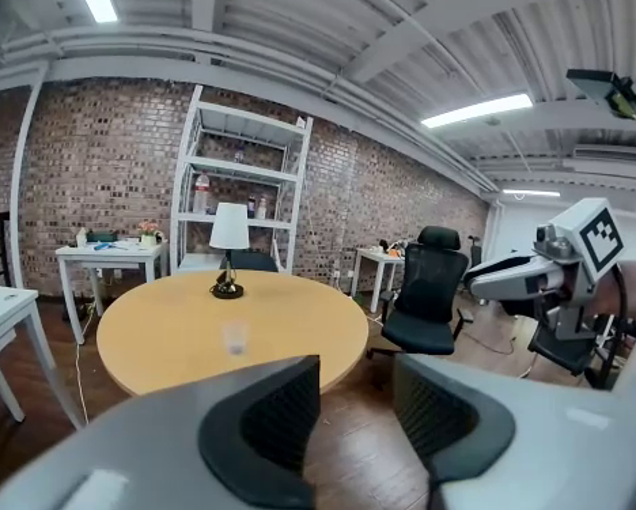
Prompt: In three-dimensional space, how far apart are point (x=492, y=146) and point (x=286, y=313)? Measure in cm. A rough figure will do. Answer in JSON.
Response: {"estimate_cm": 467}

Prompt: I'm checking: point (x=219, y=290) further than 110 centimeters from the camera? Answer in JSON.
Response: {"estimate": false}

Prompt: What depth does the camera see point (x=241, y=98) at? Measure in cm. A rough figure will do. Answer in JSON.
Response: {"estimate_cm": 200}

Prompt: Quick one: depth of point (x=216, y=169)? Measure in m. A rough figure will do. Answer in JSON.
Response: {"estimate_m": 1.82}

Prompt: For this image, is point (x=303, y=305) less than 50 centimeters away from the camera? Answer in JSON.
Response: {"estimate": false}

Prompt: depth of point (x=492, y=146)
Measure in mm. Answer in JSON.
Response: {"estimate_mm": 2837}

